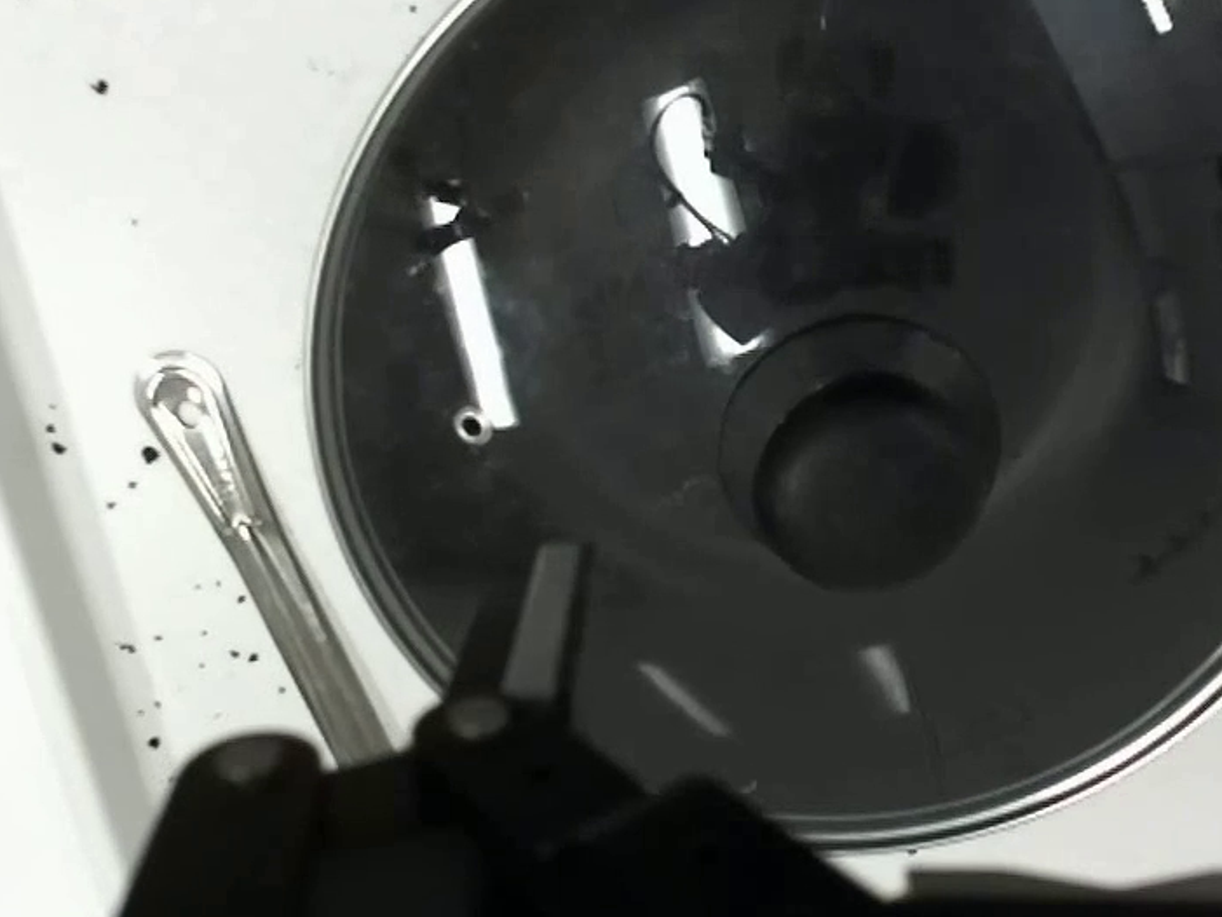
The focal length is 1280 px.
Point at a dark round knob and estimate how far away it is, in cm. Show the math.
Pixel: (875, 473)
Edges: (783, 423), (954, 545)
Size in the image = sqrt((954 - 783)**2 + (545 - 423)**2) = 210 px
True size ~ 4.0 cm
Distance from the camera = focal length * true size / size in the image = 1280 * 4.0 / 210 = 24.4 cm
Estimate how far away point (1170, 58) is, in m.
0.288
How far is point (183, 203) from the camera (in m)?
0.409
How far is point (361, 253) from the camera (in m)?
0.300
